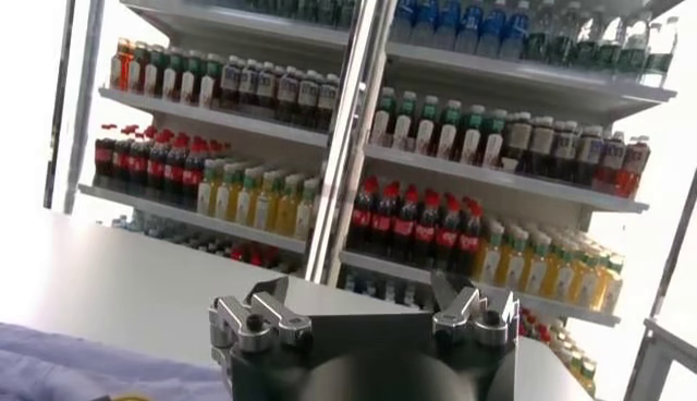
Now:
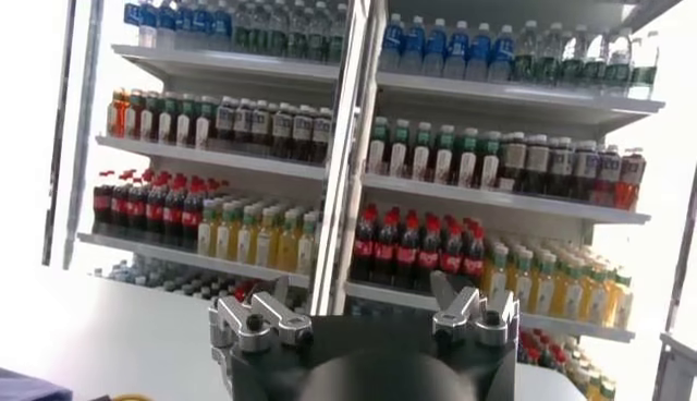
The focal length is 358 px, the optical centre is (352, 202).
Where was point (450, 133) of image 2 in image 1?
[456, 109]
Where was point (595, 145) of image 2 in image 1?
[601, 131]
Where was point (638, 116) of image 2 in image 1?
[648, 104]
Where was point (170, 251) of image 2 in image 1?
[170, 208]
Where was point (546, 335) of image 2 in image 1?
[533, 315]
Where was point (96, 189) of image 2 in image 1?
[98, 141]
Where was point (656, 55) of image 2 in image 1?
[673, 42]
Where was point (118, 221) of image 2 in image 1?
[119, 175]
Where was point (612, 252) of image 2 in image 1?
[607, 239]
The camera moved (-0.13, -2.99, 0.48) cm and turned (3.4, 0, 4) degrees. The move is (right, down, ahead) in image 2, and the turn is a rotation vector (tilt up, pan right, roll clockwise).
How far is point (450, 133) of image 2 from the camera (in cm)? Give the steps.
In image 1: (456, 109)
Lens distortion: small
Corrected for the turn = (456, 109) rotated by (-3.4, 0, -4) degrees = (449, 124)
Shift in y = 124 - 133 = -9 px, too small to triangulate
Depth by eye: about 117.2 cm
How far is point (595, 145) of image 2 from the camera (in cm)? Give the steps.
In image 1: (601, 131)
Lens distortion: small
Corrected for the turn = (601, 131) rotated by (-3.4, 0, -4) degrees = (593, 136)
Shift in y = 136 - 145 = -9 px, too small to triangulate
Depth by eye: about 111.6 cm
